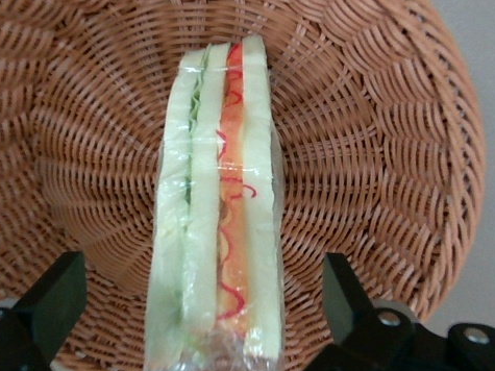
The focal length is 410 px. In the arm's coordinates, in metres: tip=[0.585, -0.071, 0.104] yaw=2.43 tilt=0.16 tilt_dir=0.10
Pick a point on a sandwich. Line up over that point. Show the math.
Sandwich: pixel (219, 187)
Going straight down, the gripper lands at: (207, 258)
Gap right in the image: about 0.004 m
Gap up in the image: about 0.026 m
Image right, in the arm's axes = (cos(yaw), sin(yaw)) = (cos(2.43), sin(2.43)) = (-0.757, 0.653)
Image up, in the arm's axes = (-sin(yaw), cos(yaw)) = (-0.653, -0.757)
Move = gap right * image right + gap up * image up = 0.004 * (-0.757, 0.653) + 0.026 * (-0.653, -0.757) = (-0.020, -0.017) m
Goal = tip + move = (0.585, -0.071) + (-0.020, -0.017) = (0.565, -0.088) m
Length of the move = sqrt((-0.020)^2 + (-0.017)^2) = 0.026 m
Lined up to begin with (within 0.02 m)? 0.026 >= 0.02, so no
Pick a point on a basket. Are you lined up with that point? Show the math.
Basket: pixel (26, 82)
Going straight down, the gripper lands at: (207, 258)
Gap right in the image: about -0.123 m
Gap up in the image: about 0.056 m
Image right, in the arm's axes = (cos(yaw), sin(yaw)) = (cos(2.43), sin(2.43)) = (-0.757, 0.653)
Image up, in the arm's axes = (-sin(yaw), cos(yaw)) = (-0.653, -0.757)
Move = gap right * image right + gap up * image up = -0.123 * (-0.757, 0.653) + 0.056 * (-0.653, -0.757) = (0.057, -0.123) m
Goal = tip + move = (0.585, -0.071) + (0.057, -0.123) = (0.642, -0.194) m
Length of the move = sqrt(0.057^2 + (-0.123)^2) = 0.136 m
Lined up (within 0.02 m)? 0.136 >= 0.02, so no
